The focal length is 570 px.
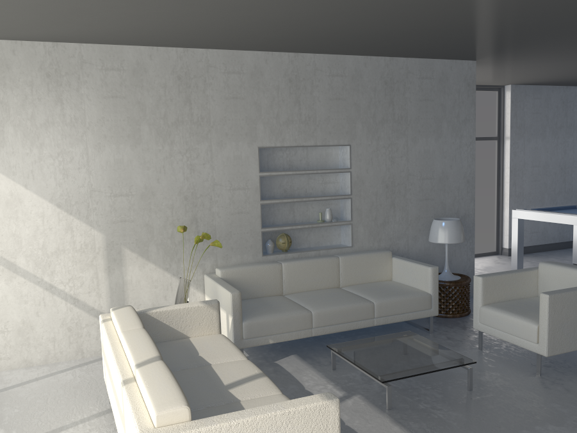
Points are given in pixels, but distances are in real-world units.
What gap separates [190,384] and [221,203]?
85.8 inches

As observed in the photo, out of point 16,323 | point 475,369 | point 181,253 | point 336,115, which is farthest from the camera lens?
point 336,115

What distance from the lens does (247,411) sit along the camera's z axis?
7.29 feet

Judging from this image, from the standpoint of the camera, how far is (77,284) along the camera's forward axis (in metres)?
4.57

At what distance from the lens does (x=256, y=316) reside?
434cm

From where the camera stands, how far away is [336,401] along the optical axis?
2.31 m

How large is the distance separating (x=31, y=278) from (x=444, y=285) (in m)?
3.61

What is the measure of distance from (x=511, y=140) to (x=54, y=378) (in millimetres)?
6820

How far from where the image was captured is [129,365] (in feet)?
9.15

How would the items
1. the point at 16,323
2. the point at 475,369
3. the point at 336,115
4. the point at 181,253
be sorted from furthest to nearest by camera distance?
the point at 336,115
the point at 181,253
the point at 16,323
the point at 475,369

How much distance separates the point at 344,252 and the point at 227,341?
2.04m

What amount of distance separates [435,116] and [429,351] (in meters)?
2.71

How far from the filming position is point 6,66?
167 inches

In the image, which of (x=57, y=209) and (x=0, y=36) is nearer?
(x=0, y=36)

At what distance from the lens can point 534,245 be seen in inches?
339

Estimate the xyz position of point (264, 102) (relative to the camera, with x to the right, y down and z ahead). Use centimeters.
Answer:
(-21, -100, 504)

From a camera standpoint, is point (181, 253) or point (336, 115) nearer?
point (181, 253)

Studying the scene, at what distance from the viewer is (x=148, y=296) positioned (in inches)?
189

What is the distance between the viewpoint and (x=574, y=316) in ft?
12.9

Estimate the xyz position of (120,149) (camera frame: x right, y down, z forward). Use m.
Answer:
(-1.35, -0.54, 4.61)

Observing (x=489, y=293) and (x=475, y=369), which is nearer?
(x=475, y=369)

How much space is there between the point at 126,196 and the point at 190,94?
100cm

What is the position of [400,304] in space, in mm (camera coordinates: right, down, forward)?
(945, 743, 4765)
